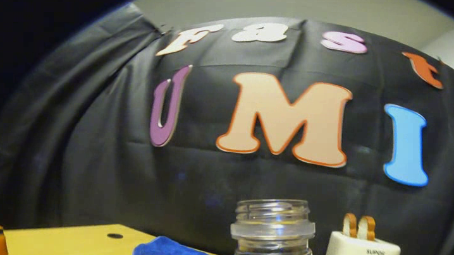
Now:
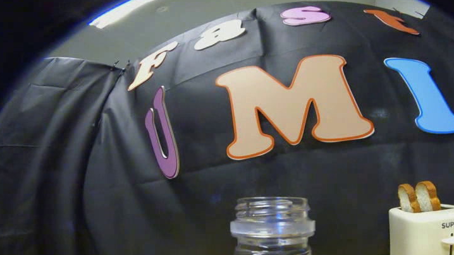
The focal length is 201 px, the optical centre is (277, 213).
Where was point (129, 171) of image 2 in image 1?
[121, 124]
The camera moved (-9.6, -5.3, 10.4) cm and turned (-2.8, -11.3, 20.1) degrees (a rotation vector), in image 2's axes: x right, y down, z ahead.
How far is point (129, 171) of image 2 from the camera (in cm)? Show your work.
Same point in image 1: (121, 124)
Lens distortion: too large to triangulate
Depth ~ 65.1 cm
